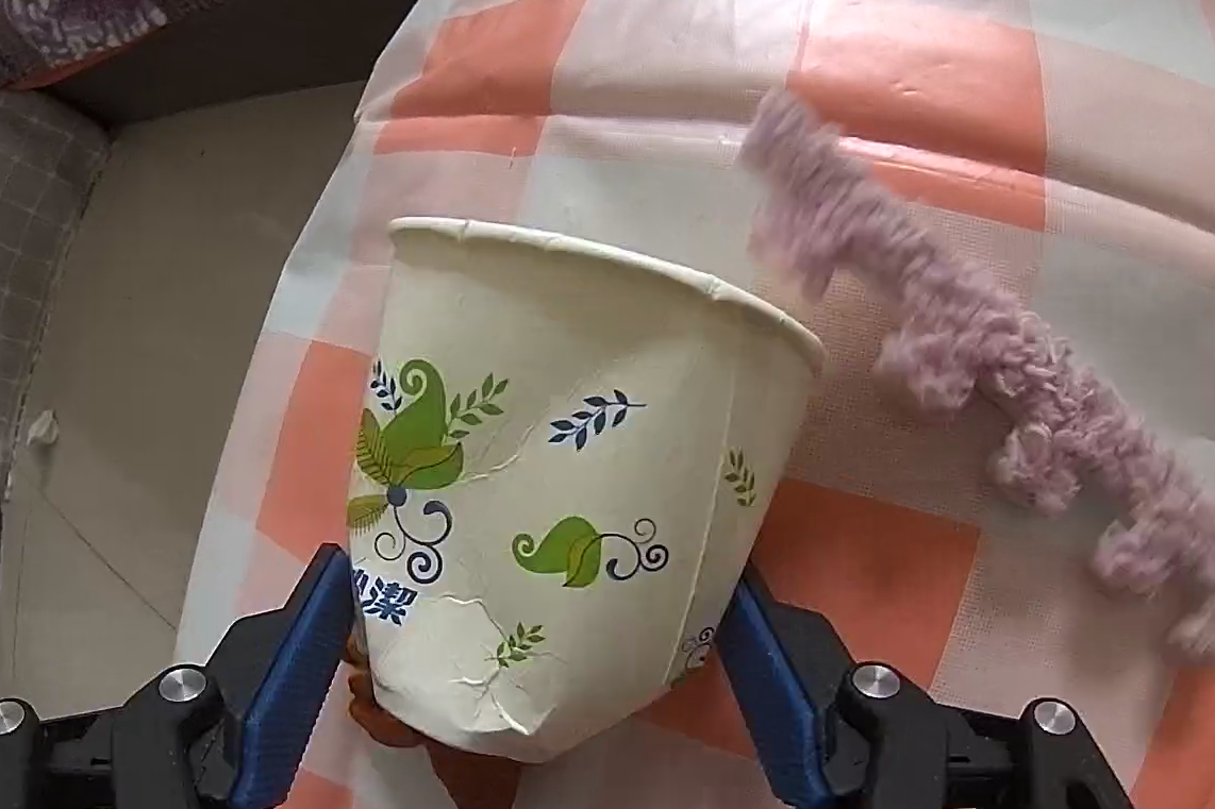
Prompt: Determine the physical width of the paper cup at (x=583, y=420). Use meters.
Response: 0.062 meters.

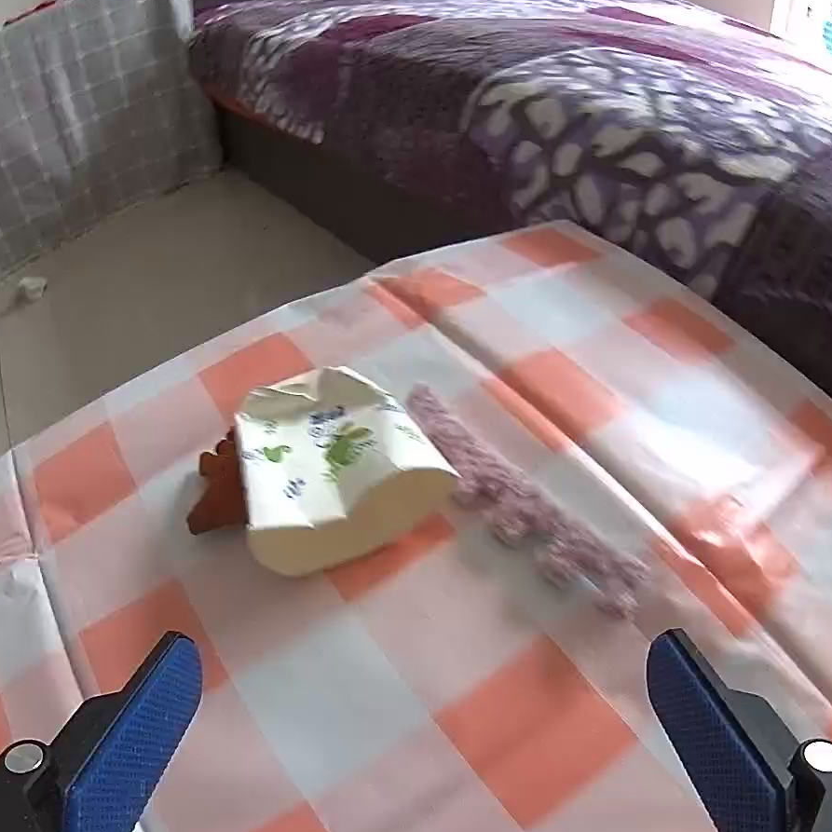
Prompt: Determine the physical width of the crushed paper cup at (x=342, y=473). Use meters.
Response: 0.076 meters.

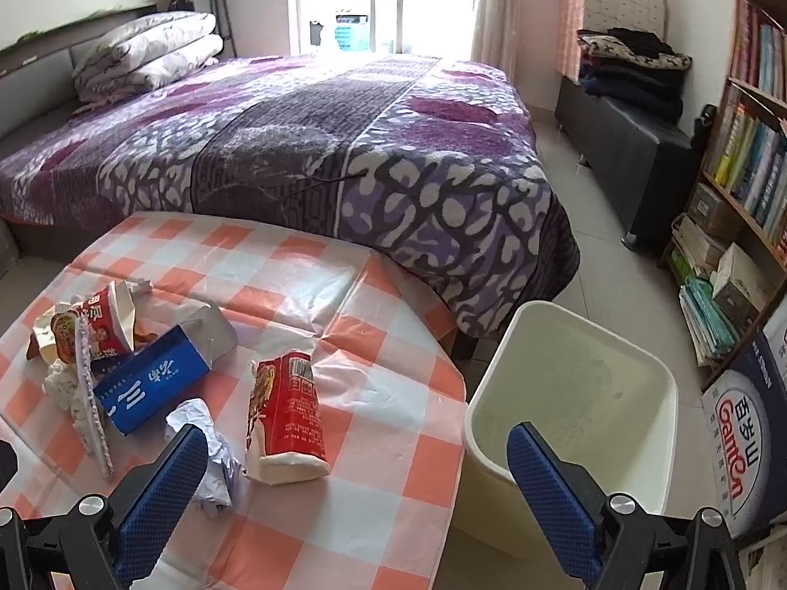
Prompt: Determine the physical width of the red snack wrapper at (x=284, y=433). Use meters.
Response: 0.052 meters.

